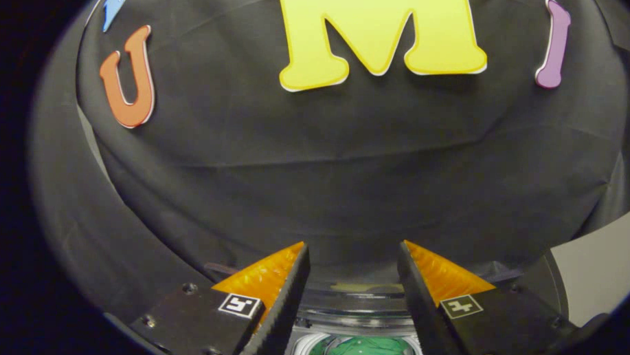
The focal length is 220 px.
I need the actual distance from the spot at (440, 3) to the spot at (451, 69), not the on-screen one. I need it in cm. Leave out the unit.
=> 14.6
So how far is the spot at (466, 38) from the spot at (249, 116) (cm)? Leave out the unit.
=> 43.9
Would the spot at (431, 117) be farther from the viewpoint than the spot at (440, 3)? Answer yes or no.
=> yes
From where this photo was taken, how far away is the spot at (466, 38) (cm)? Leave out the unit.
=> 23.3
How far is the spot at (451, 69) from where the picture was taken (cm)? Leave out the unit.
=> 28.0
